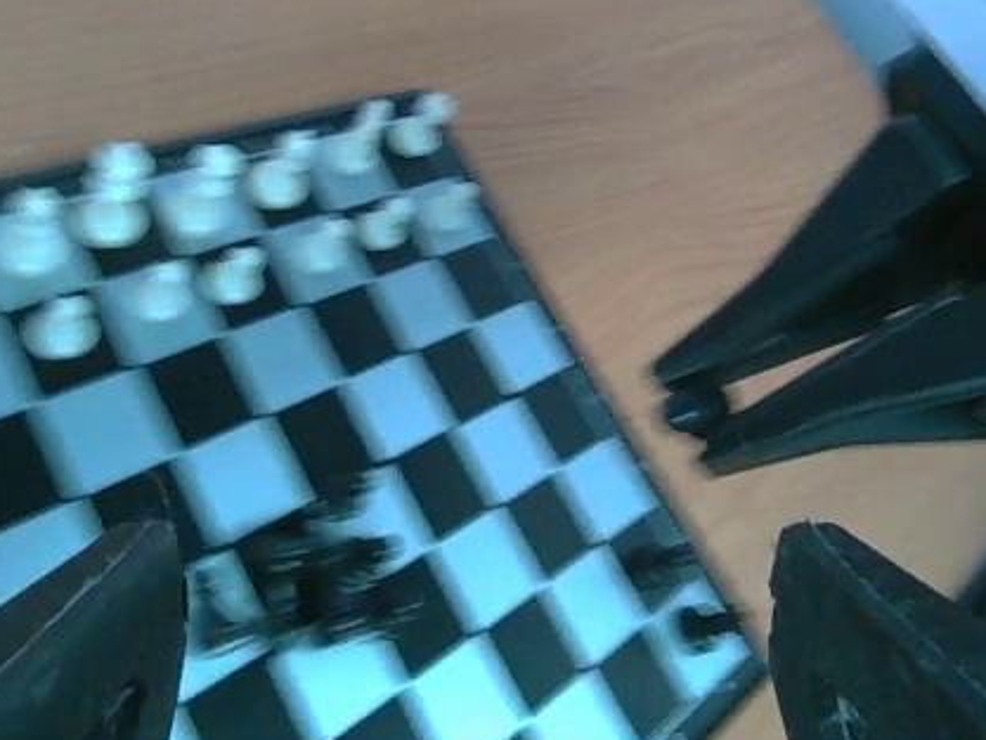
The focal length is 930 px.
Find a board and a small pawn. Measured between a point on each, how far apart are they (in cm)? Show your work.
Board: at (540, 686), depth ~ 30.7 cm
Small pawn: at (414, 135), depth ~ 39.0 cm
Offset in the image plane ~ 19.9 cm
Depth offset = 39.0 - 30.7 = 8.3 cm
Straight-line distance = sqrt(offset in the image plane**2 + depth offset**2) = sqrt(19.9**2 + 8.3**2) = 21.6 cm
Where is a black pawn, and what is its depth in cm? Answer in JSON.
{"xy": [703, 627], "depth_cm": 34.3}
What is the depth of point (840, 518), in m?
0.436
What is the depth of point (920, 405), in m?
0.174
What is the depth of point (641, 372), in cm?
41.9
